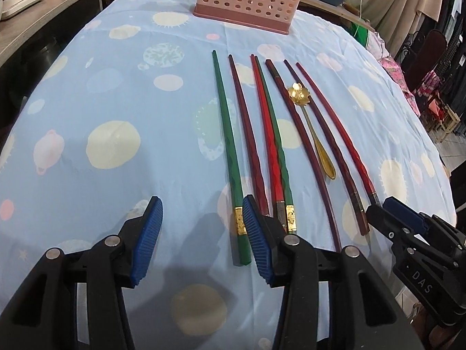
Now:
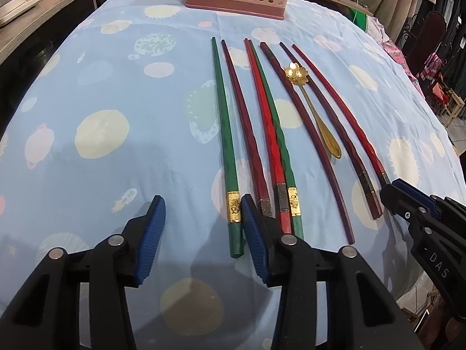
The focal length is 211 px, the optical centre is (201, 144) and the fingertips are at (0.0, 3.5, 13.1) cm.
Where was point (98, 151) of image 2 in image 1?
[109, 162]
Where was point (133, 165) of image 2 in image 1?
[143, 178]
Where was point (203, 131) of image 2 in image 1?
[210, 148]
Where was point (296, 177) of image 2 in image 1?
[293, 195]
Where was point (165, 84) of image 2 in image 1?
[174, 99]
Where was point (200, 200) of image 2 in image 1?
[207, 214]
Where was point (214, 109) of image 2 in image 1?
[220, 126]
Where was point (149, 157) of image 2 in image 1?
[158, 171]
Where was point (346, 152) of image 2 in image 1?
[340, 173]
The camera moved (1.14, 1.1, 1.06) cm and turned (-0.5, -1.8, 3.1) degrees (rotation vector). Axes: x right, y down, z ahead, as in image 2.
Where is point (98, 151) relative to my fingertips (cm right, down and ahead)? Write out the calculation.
In image 1: (109, 162)
Lens distortion: too large to triangulate
Depth by eye ≈ 14.3 cm
Right of the camera ≈ -7.6 cm
Down from the camera ≈ 0.5 cm
Offset = (right, down, depth) - fingertips = (-7.6, 0.5, 14.3) - (0.0, 3.5, 13.1) = (-7.6, -3.0, 1.2) cm
Between the fingers? no
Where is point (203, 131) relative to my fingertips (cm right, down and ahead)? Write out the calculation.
In image 1: (210, 148)
Lens distortion: small
With the camera's turn undone = (210, 148) rotated by (0.5, 1.8, -3.1) degrees = (217, 145)
Shift in x = 217 - 203 = 14 px
Pixels from centre = 217 - 201 = 16 px
Depth = (focal length × move right - pixels from centre × move ahead) / shift = (211 × 1.14 - 16 × 1.06) / 14 = (240.54 - 16.96) / 14 = 223.58 / 14 = 16.0 cm
Right of the camera = (x - centre x) × depth / focal length = (203 - 201) × 16.0 / 211 = 0.2 cm
Down from the camera = (y - centre y) × depth / focal length = (131 - 144) × 16.0 / 211 = -1.0 cm
Offset = (right, down, depth) - fingertips = (0.2, -1.0, 16.0) - (0.0, 3.5, 13.1) = (0.2, -4.5, 2.9) cm
Between the fingers? no
